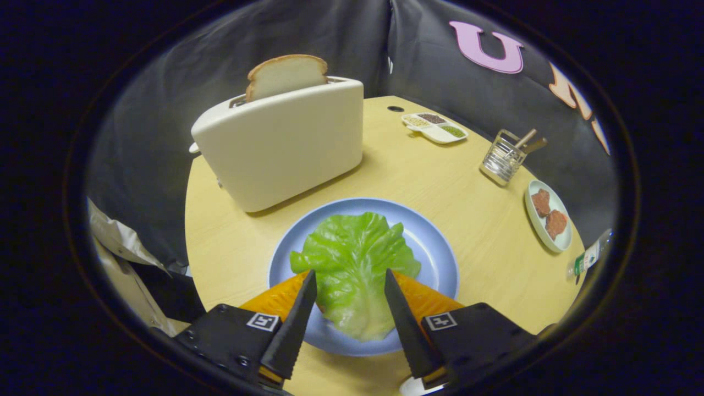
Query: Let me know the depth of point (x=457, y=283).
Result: approx. 151 millimetres
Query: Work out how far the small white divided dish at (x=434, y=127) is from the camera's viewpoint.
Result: approx. 388 millimetres
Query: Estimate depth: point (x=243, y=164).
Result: approx. 167 millimetres
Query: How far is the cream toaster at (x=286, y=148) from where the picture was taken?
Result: approx. 185 millimetres
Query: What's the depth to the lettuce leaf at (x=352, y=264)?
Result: approx. 157 millimetres
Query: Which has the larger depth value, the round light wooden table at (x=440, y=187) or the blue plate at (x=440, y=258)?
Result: the round light wooden table
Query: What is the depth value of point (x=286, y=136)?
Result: approx. 173 millimetres
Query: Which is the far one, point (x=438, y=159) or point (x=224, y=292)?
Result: point (x=438, y=159)
